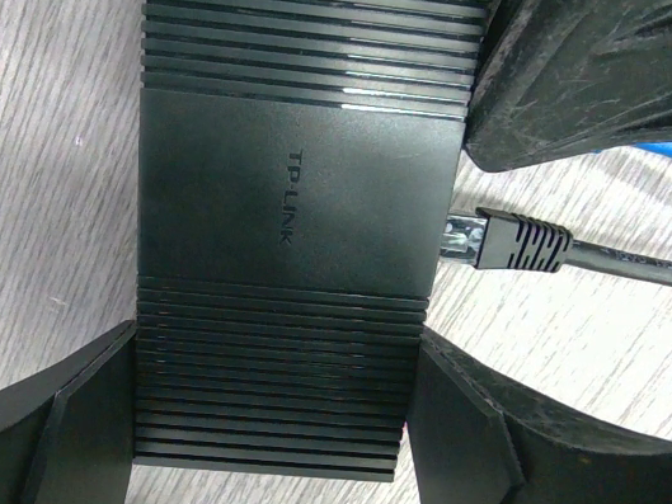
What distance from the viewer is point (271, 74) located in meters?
0.106

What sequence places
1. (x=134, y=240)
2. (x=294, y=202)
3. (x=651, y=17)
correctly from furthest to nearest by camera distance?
(x=134, y=240) > (x=294, y=202) > (x=651, y=17)

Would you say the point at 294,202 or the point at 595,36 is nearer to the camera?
the point at 595,36

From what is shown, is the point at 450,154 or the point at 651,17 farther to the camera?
the point at 450,154

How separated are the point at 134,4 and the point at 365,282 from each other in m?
0.082

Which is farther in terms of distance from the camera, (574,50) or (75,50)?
(75,50)

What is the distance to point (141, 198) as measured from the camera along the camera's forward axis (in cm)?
11.0

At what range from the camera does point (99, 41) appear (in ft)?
0.402

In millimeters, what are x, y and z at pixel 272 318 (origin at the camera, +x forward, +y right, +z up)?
(120, -14, -15)

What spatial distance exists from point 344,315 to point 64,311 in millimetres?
78

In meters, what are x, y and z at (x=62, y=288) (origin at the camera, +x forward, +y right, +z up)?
(0.139, -0.073, -0.010)

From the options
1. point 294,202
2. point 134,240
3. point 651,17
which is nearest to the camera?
point 651,17

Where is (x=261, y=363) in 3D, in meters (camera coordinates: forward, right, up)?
(0.123, -0.017, -0.025)

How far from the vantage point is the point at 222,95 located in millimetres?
106

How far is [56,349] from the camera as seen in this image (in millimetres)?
144

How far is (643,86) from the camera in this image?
99mm

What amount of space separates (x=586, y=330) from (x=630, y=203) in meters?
0.039

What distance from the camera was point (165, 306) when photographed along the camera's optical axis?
117 millimetres

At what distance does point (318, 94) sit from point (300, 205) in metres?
0.022

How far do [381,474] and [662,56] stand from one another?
0.103m

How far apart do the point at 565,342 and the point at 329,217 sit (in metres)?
0.094

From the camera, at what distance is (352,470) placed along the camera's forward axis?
133 mm

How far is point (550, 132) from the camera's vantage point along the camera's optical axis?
0.363 feet
